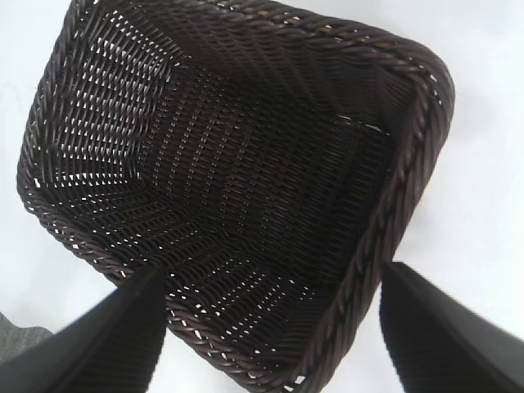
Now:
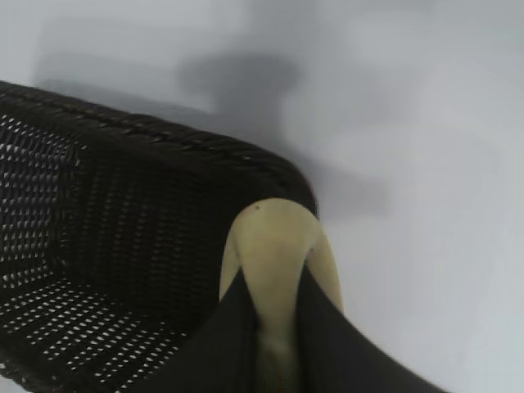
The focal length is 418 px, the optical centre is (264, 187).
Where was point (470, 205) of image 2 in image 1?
out of view
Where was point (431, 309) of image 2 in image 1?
out of view
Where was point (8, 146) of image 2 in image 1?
[111, 45]
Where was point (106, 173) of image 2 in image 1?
[195, 92]
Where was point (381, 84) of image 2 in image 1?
out of view
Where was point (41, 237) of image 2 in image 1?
[122, 145]
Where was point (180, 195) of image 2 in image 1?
[268, 120]
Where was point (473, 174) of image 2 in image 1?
out of view
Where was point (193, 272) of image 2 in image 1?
[270, 197]
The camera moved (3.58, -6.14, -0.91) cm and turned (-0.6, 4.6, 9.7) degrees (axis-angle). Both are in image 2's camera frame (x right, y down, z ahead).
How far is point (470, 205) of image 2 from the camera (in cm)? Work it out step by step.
In image 1: out of view, so can't triangulate
Depth by eye ~ 26.8 cm
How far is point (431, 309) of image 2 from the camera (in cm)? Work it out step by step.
In image 1: out of view, so can't triangulate
Depth by eye ~ 27.2 cm
